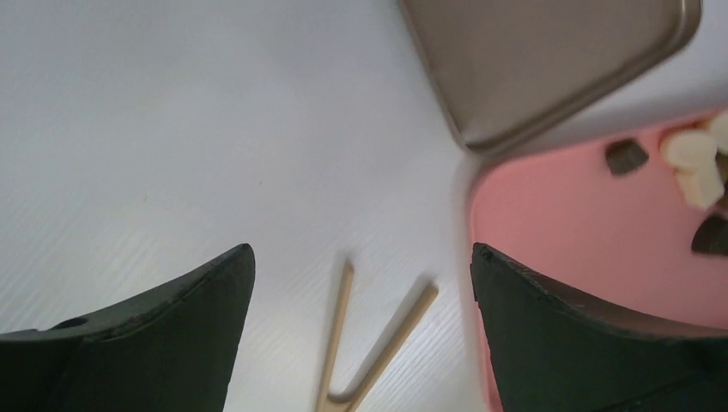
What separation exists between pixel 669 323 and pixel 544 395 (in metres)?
0.03

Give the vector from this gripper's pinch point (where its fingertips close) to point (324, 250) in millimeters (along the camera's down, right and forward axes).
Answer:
(9, -25, 83)

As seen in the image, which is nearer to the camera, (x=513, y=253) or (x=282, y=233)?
(x=282, y=233)

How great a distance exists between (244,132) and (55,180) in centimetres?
9.7

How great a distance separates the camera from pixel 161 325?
8.1 centimetres

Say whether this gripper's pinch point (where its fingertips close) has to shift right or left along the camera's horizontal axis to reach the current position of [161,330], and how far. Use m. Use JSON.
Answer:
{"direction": "left", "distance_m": 0.044}

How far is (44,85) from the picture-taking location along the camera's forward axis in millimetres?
174

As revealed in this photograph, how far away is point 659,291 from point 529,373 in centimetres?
31.0

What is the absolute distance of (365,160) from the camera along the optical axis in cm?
22.3

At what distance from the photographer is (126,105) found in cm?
18.5

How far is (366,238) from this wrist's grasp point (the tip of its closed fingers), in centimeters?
8.8

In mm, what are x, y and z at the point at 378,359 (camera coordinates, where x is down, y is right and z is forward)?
(110, 9, 266)

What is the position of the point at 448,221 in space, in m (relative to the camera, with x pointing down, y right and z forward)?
(0.009, 0.056, 0.248)

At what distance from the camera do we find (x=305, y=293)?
0.779 ft

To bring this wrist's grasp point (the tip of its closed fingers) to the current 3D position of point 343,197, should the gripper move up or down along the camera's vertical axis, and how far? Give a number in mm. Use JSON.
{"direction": "up", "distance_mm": 24}

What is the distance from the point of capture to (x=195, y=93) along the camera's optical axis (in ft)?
0.63

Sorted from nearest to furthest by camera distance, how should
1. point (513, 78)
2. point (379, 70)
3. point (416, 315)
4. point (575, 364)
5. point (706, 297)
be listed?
point (575, 364)
point (379, 70)
point (513, 78)
point (416, 315)
point (706, 297)

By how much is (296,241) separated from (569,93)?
0.20 meters

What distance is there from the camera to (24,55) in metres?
0.17

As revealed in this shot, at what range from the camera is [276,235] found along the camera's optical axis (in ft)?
0.73

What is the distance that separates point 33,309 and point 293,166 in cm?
16.2

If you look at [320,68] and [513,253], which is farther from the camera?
[513,253]

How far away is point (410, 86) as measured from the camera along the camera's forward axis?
0.714ft

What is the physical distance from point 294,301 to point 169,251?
80 millimetres

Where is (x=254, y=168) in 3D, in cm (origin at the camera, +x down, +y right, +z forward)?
(-2.2, -6.3, 20.9)

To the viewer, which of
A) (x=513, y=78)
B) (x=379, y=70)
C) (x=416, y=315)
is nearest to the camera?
(x=379, y=70)

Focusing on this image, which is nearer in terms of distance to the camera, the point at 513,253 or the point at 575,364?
the point at 575,364
